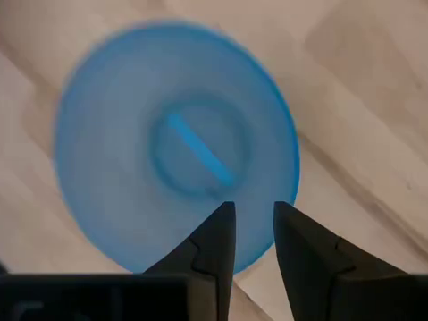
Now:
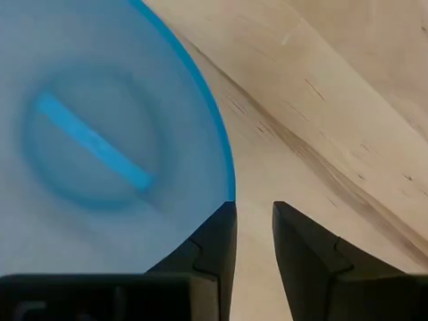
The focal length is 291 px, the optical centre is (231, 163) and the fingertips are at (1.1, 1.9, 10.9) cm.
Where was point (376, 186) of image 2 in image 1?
[382, 191]
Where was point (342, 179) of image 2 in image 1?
[355, 184]
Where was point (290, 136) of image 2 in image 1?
[318, 152]
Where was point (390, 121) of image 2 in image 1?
[391, 142]
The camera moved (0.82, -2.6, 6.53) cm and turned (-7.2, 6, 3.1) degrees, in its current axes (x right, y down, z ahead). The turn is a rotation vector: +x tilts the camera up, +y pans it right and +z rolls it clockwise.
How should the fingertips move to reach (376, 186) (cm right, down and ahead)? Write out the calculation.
Same point in image 1: (382, 191)
Lens distortion: small
Without the rotation = (382, 191) rotated by (7.2, -6, -3.1) degrees = (345, 147)
Shift in y = 147 − 186 = -39 px
Pixels from centre = 147 − 163 = -16 px
Depth = (focal length × move down − pixels from centre × move ahead) ÷ shift = (291 × (-2.6) − (-16) × 6.53) ÷ (-39) = (-756.6 − (-104.48)) ÷ (-39) = -652.12 ÷ (-39) = 16.7 cm
Right of the camera = (x − centre x) × depth ÷ focal length = (376 − 231) × 16.7 ÷ 291 = 8.3 cm
Down from the camera = (y − centre y) × depth ÷ focal length = (186 − 163) × 16.7 ÷ 291 = 1.3 cm
Offset = (right, down, depth) − fingertips = (8.3, 1.3, 16.7) − (1.1, 1.9, 10.9) = (7.2, -0.6, 5.8) cm
Would the fingertips close on that exact spot? no
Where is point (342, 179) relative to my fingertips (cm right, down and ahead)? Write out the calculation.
Same point in image 1: (355, 184)
Lens distortion: small
Without the rotation = (355, 184) rotated by (7.2, -6, -3.1) degrees = (320, 142)
Shift in y = 142 − 179 = -37 px
Pixels from centre = 142 − 163 = -21 px
Depth = (focal length × move down − pixels from centre × move ahead) ÷ shift = (291 × (-2.6) − (-21) × 6.53) ÷ (-37) = (-756.6 − (-137.13)) ÷ (-37) = -619.47 ÷ (-37) = 16.7 cm
Right of the camera = (x − centre x) × depth ÷ focal length = (342 − 231) × 16.7 ÷ 291 = 6.4 cm
Down from the camera = (y − centre y) × depth ÷ focal length = (179 − 163) × 16.7 ÷ 291 = 0.9 cm
Offset = (right, down, depth) − fingertips = (6.4, 0.9, 16.7) − (1.1, 1.9, 10.9) = (5.3, -1.0, 5.8) cm
Would the fingertips close on that exact spot? no
